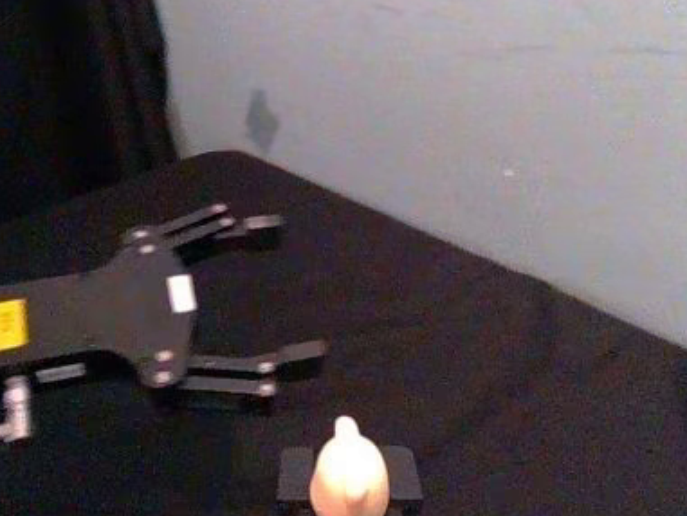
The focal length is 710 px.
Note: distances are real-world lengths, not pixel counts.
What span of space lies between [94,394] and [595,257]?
345 mm

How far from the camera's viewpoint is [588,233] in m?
0.479

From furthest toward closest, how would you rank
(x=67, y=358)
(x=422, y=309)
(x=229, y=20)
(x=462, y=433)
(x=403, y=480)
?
(x=229, y=20) → (x=422, y=309) → (x=462, y=433) → (x=67, y=358) → (x=403, y=480)

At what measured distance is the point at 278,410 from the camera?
432 millimetres

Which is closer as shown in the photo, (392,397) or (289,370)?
(289,370)

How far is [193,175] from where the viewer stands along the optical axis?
76.2 centimetres

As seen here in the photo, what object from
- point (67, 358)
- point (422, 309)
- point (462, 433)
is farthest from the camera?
point (422, 309)

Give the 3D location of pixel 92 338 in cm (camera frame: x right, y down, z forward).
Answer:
(-10.3, 3.3, 28.9)

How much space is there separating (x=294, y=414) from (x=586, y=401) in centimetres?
16.9

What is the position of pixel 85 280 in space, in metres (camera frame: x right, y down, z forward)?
(-0.113, 0.010, 0.306)

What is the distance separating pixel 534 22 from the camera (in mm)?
445

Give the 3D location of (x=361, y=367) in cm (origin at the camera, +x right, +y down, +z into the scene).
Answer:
(1.1, 7.0, 46.1)

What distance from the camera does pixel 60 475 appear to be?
40.0 cm

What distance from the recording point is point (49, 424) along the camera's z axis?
1.443 feet

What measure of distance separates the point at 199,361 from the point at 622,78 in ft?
0.964

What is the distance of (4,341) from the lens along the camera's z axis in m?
0.283

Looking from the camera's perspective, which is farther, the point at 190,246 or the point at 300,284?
the point at 300,284

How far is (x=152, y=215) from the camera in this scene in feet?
2.277

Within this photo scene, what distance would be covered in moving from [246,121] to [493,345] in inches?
16.95

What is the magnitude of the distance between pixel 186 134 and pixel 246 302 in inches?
17.15

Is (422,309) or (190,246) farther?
(422,309)

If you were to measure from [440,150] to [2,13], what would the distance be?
55.3 cm

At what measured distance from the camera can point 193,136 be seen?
900mm
